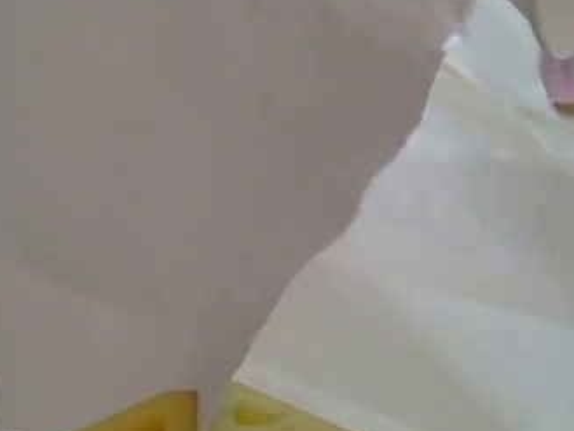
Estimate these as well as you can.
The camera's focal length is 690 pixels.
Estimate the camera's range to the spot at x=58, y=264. 13.7 cm.
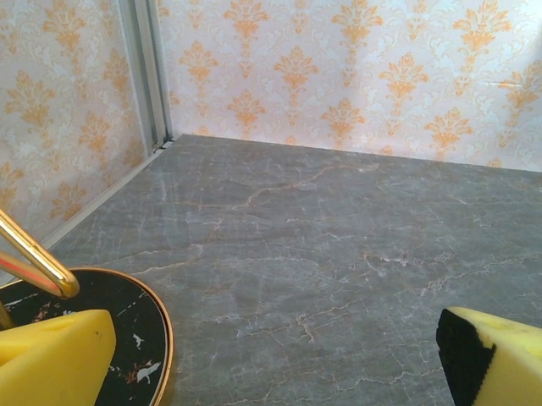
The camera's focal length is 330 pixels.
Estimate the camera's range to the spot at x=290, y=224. 32.2 cm.
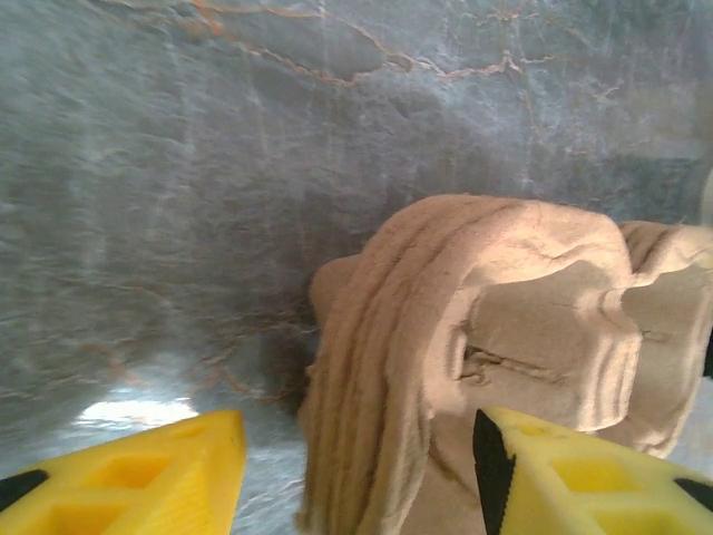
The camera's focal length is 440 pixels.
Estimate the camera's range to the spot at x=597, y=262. 12.2 cm.
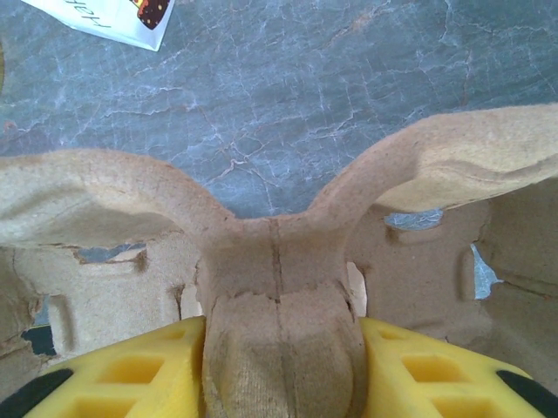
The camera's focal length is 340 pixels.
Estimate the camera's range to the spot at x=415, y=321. 11.4 cm.
